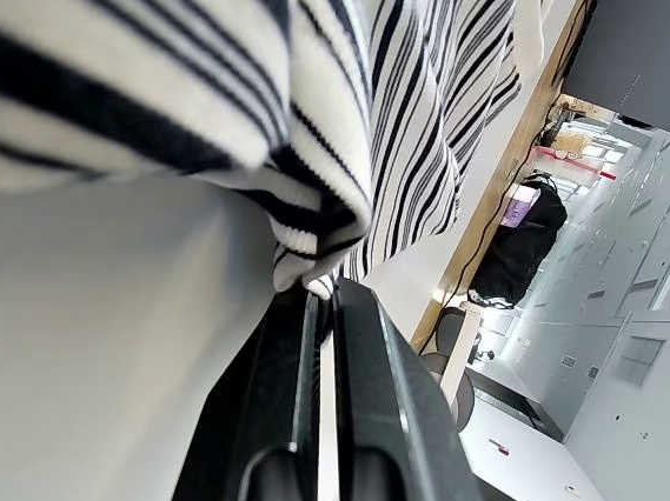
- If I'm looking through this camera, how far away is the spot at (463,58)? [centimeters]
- Looks like 13.3 cm.
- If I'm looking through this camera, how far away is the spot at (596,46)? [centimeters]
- Looks like 67.9 cm.
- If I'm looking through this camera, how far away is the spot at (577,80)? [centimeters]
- Looks like 76.0 cm.
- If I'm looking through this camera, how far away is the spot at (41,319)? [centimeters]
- Looks like 4.9 cm.
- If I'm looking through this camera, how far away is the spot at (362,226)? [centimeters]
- Looks like 6.8 cm.
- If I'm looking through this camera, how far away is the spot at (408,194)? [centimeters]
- Looks like 12.7 cm.
